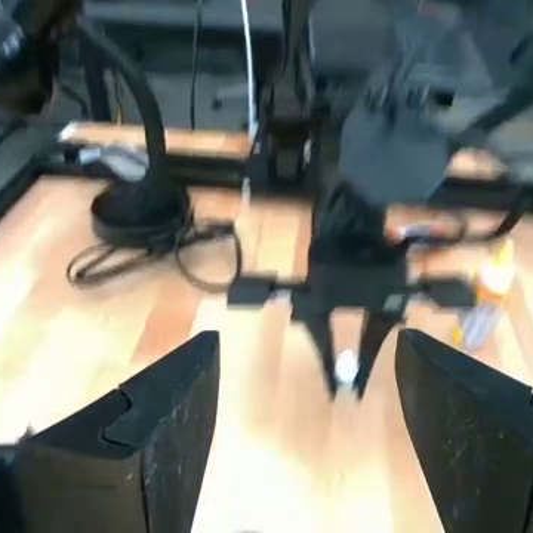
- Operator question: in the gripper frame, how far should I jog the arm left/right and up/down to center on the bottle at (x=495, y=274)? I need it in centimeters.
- Right: 18.8 centimeters, then down: 9.0 centimeters
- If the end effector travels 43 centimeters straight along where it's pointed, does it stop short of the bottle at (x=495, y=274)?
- No
